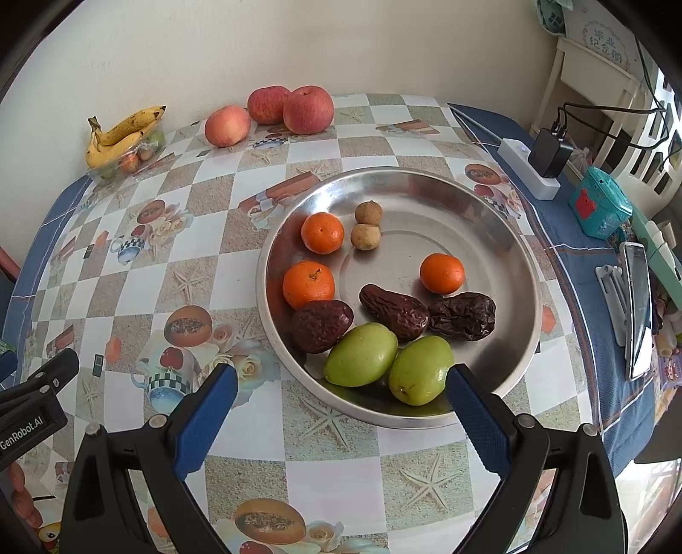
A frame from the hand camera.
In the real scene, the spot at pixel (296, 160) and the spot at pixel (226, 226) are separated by 0.119 m, point to point.
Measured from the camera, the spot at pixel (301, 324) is 0.161 m away.
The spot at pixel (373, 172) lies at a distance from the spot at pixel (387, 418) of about 0.213 m.
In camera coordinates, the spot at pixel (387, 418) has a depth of 0.137 m.
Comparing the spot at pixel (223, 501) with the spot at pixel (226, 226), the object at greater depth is the spot at pixel (226, 226).
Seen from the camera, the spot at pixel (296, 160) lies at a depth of 0.287 m.
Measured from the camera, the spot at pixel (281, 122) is 0.362 m away.
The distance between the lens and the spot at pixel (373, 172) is 0.234 m.
